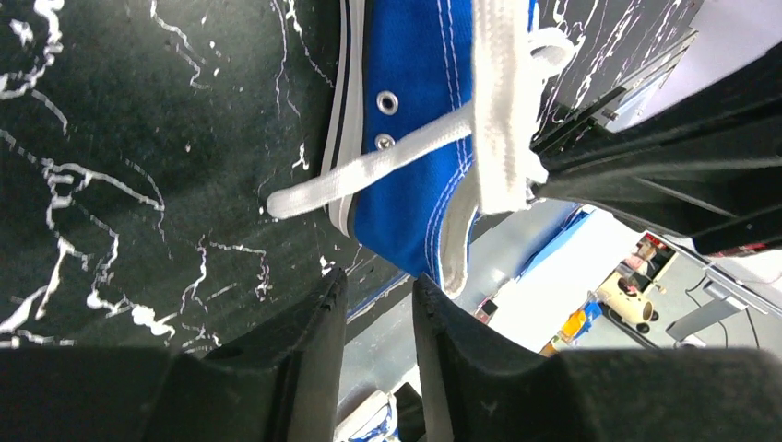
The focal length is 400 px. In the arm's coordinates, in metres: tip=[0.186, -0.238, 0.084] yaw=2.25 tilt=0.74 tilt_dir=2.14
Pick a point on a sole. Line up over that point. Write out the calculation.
Sole: pixel (346, 126)
Spot straight below the gripper: (274, 171)
Gap right in the image ≈ 0.031 m
Gap up in the image ≈ 0.018 m
Image right, in the arm's axes = (cos(yaw), sin(yaw)) = (cos(2.25), sin(2.25)) = (-0.628, 0.778)
Image up, in the arm's axes = (-sin(yaw), cos(yaw)) = (-0.778, -0.628)
Move = gap right × image right + gap up × image up = 0.031 × (-0.628, 0.778) + 0.018 × (-0.778, -0.628) = (-0.033, 0.013) m
Goal = tip + move = (0.186, -0.238) + (-0.033, 0.013) = (0.153, -0.225) m
Distance to move = √((-0.033)² + 0.013²) = 0.035 m
Already lined up (within 0.02 m)? 0.035 ≥ 0.02, so no
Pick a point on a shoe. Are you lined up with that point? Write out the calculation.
Shoe: pixel (444, 75)
Spot straight below the gripper: (274, 171)
Gap right in the image ≈ 0.047 m
Gap up in the image ≈ 0.052 m
Image right, in the arm's axes = (cos(yaw), sin(yaw)) = (cos(2.25), sin(2.25)) = (-0.628, 0.778)
Image up, in the arm's axes = (-sin(yaw), cos(yaw)) = (-0.778, -0.628)
Move = gap right × image right + gap up × image up = 0.047 × (-0.628, 0.778) + 0.052 × (-0.778, -0.628) = (-0.070, 0.004) m
Goal = tip + move = (0.186, -0.238) + (-0.070, 0.004) = (0.116, -0.234) m
Distance to move = √((-0.070)² + 0.004²) = 0.070 m
Lined up (within 0.02 m)? 0.070 ≥ 0.02, so no
